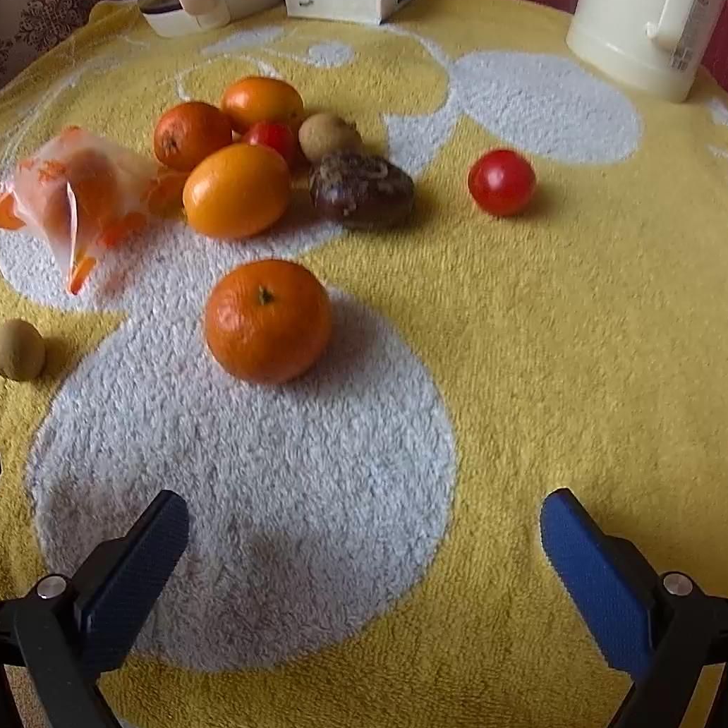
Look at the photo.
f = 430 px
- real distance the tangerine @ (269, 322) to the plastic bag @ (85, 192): 11 cm
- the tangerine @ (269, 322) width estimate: 4 cm
